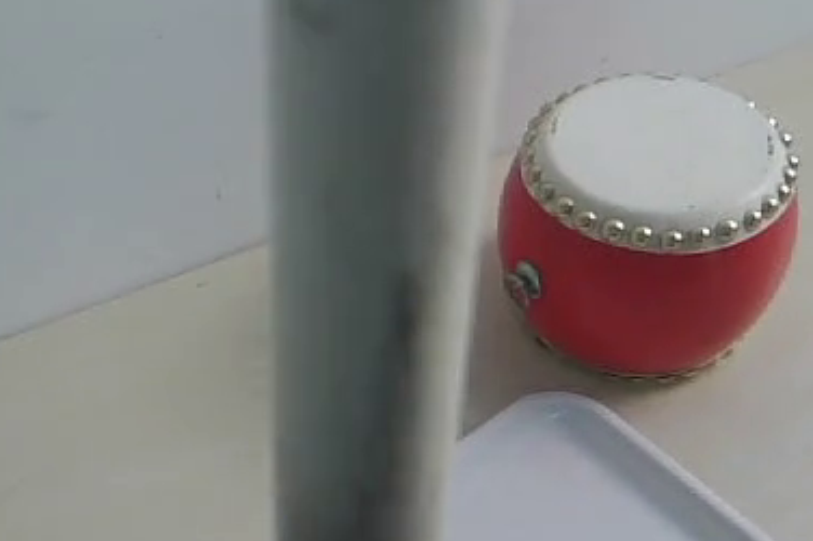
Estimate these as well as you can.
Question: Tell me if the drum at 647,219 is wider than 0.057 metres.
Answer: yes

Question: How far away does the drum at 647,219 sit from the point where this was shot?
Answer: 0.489 metres

